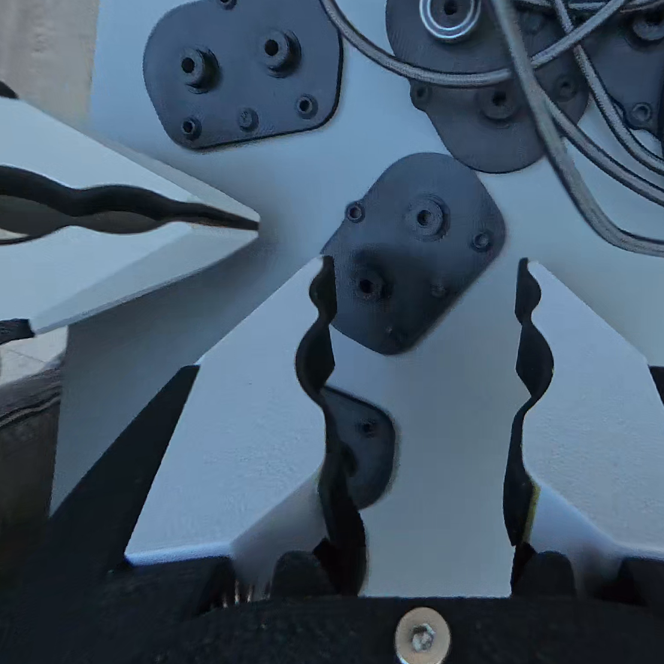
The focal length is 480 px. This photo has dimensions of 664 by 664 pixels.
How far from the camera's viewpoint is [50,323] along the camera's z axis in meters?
0.13

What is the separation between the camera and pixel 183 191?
0.14 meters

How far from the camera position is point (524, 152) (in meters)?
0.14

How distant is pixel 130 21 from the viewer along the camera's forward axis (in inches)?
7.04

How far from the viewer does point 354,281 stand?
0.17m

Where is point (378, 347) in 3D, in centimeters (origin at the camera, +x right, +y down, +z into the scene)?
(1.9, 0.4, 17.1)

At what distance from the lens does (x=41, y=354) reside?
1.27 m

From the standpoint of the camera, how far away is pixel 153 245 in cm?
14.0

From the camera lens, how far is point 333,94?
155mm

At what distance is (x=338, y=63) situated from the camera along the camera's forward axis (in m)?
0.15
